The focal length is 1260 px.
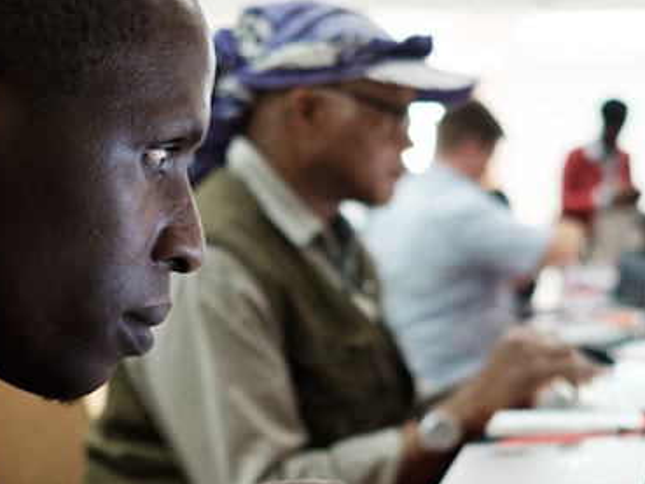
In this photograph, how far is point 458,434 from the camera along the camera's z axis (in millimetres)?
1788

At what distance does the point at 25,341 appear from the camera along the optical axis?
0.74 metres

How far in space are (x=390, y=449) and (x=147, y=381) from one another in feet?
1.13

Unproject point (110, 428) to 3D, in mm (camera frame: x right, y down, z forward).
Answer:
(-286, 255, 1714)

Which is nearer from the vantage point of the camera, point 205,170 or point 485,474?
point 485,474

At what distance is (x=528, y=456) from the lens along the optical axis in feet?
5.21

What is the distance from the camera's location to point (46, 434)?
149 cm

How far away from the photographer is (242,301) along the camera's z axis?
167 cm

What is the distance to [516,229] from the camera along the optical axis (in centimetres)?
300

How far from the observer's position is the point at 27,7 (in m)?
0.69

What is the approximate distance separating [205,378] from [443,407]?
41 centimetres

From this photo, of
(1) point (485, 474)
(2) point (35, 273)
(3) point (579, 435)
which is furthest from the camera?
(3) point (579, 435)

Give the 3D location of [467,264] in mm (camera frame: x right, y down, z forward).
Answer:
(351, 55, 3030)

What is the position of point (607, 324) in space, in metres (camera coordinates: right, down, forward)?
(0.88, 0.25, 3.84)

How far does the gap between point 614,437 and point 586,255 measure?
3797mm

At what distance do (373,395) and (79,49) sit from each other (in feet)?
4.01

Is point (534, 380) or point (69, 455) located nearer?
point (69, 455)

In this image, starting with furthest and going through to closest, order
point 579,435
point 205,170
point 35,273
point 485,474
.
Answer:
1. point 205,170
2. point 579,435
3. point 485,474
4. point 35,273

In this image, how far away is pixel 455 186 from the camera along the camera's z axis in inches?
124

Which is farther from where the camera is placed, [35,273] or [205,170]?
[205,170]

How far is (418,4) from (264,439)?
4.92m

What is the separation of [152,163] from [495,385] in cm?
118

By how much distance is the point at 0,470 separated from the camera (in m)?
1.42
